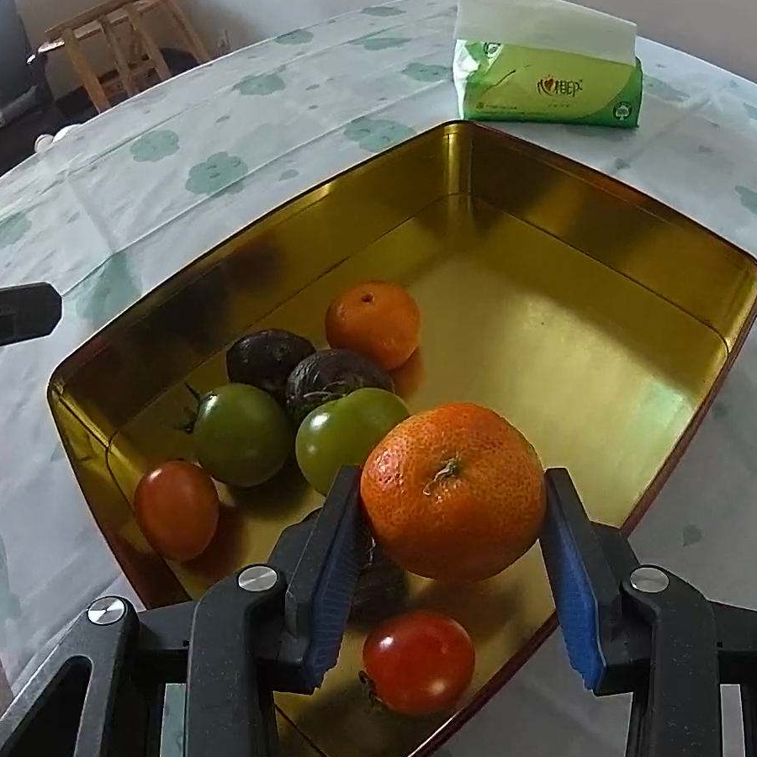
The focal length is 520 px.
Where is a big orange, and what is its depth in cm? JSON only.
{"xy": [450, 488], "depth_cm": 9.7}
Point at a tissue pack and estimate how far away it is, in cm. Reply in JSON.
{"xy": [530, 59], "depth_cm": 31.8}
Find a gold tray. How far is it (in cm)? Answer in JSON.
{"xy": [576, 305], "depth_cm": 23.5}
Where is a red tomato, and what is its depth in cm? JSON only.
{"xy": [417, 654], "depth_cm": 12.0}
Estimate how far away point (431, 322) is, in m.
0.229
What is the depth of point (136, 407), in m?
0.192
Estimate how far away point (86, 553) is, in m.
0.156
